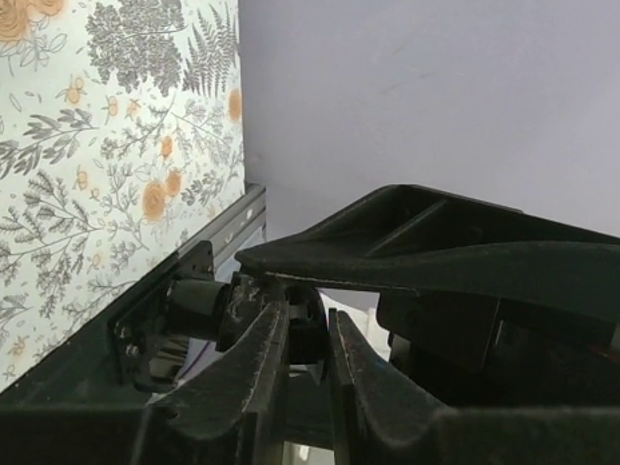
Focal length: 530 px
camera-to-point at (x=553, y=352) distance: 17.0 cm.
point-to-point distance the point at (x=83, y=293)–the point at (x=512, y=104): 53.7 cm.
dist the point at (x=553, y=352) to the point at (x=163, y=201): 42.3 cm.
